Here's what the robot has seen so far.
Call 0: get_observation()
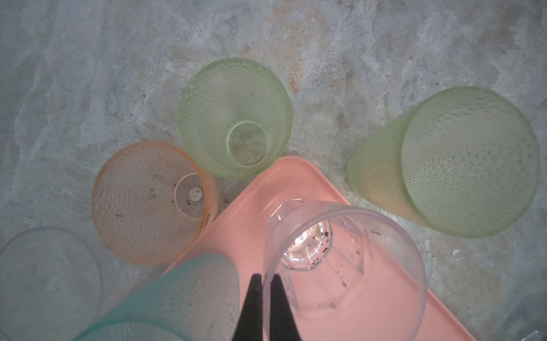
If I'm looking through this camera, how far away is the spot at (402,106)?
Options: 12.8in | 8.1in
8.1in
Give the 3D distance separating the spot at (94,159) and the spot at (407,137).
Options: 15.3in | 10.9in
10.9in
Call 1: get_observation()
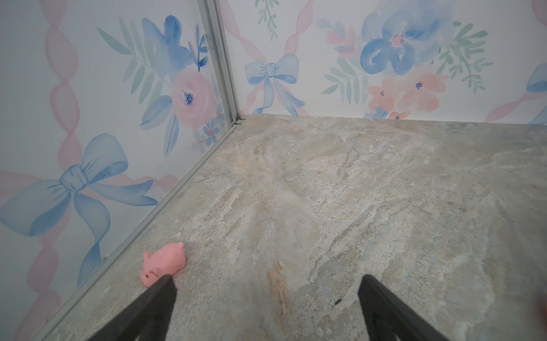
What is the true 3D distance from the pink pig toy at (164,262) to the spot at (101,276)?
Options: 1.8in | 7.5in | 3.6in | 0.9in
3.6in
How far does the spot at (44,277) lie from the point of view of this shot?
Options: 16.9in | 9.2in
9.2in
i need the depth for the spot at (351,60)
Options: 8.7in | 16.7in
16.7in
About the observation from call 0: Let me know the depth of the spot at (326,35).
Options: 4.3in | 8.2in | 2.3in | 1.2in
8.2in
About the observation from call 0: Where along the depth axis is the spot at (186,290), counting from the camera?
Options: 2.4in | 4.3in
4.3in
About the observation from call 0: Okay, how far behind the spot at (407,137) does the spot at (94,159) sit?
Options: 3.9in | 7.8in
3.9in
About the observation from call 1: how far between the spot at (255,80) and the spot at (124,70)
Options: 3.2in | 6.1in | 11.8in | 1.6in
11.8in
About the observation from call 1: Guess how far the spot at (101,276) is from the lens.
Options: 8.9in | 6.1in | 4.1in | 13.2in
8.9in
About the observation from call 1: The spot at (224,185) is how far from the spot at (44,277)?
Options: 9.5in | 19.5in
9.5in
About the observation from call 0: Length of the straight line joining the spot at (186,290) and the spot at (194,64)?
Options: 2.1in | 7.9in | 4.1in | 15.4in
7.9in
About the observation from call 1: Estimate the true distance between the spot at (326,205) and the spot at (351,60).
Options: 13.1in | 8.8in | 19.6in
13.1in
